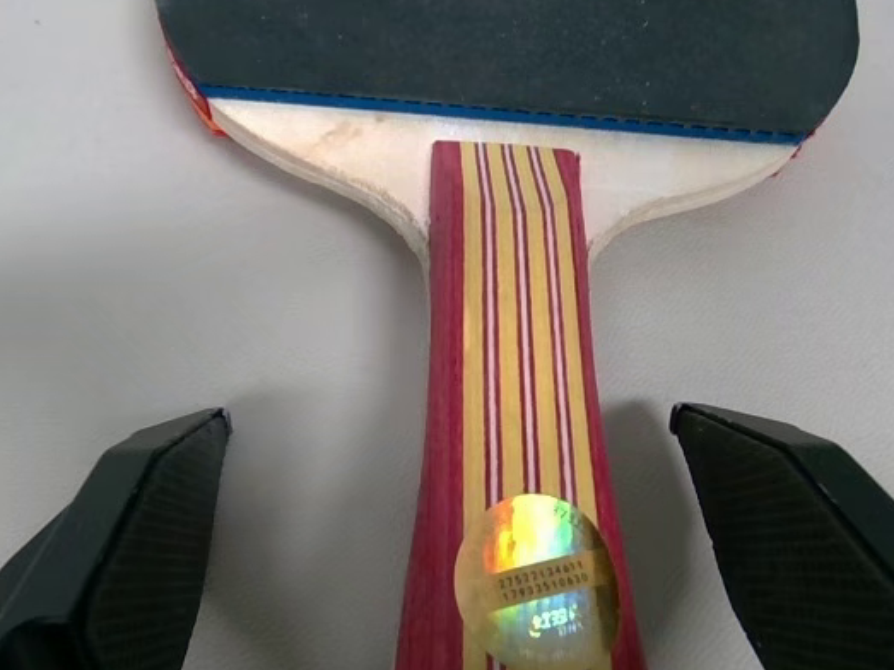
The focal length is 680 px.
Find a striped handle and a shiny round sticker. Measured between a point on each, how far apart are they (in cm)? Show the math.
Striped handle: pixel (513, 399), depth ≈ 8.9 cm
Shiny round sticker: pixel (535, 588), depth ≈ 7.7 cm
Offset across the image ≈ 2.1 cm
Depth offset = 8.9 − 7.7 = 1.2 cm
Distance = √(offset across the image² + depth offset²) = √(2.1² + 1.2²) = 2.4 cm
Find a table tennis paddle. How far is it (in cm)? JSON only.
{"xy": [517, 110], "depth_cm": 11.8}
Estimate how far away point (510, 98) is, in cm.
11.8
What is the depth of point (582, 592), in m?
0.078
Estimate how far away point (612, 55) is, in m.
0.122
